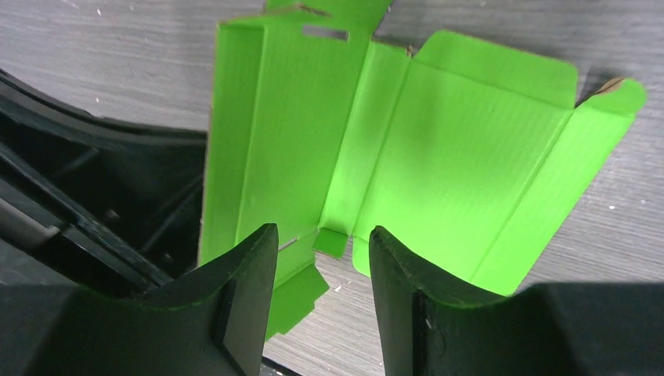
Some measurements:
Depth estimate for the spot at pixel (387, 36), please. In centimetres, please. Approx. 18 cm
The spot at pixel (315, 89) — depth? In centimetres, please. Approx. 15 cm
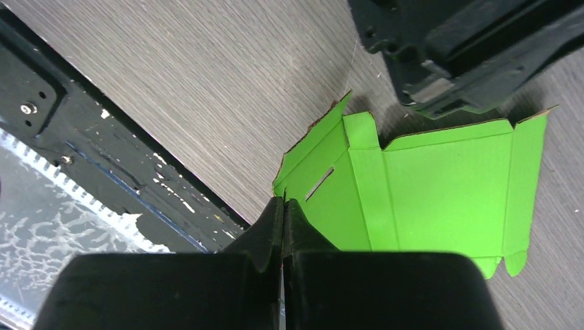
Depth estimate for the spot at pixel (445, 174), please. In centimetres, please. Approx. 21 cm
The spot at pixel (180, 148) — depth? In centimetres, please. Approx. 26 cm
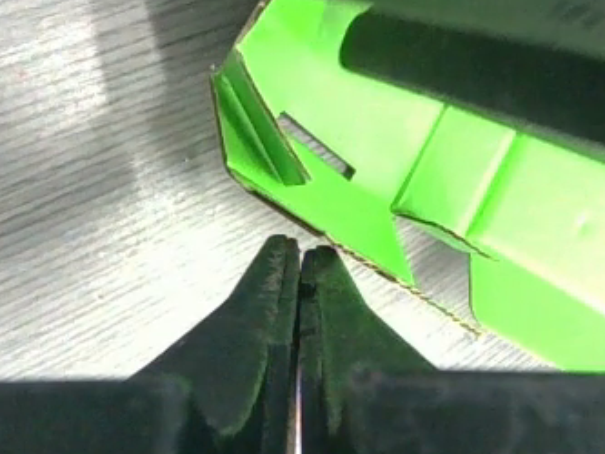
Depth estimate for the spot at pixel (538, 253), please. In centimetres, please. Approx. 20 cm
The spot at pixel (444, 295) — depth? In centimetres, please. Approx. 24 cm
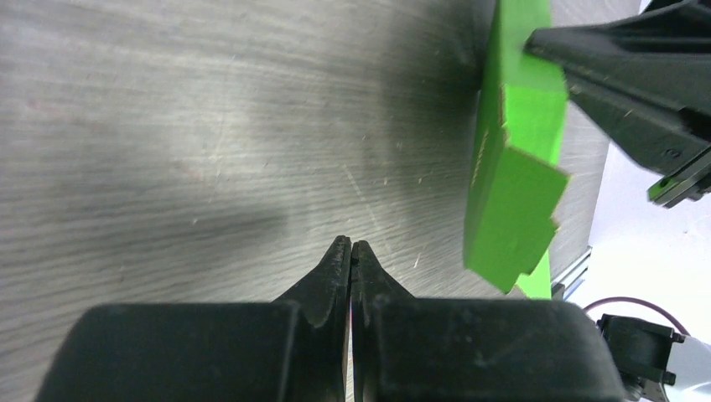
Depth estimate for the spot at pixel (134, 58), please. In centimetres, please. Approx. 11 cm
The spot at pixel (88, 197) — depth? In centimetres, please. Approx. 11 cm
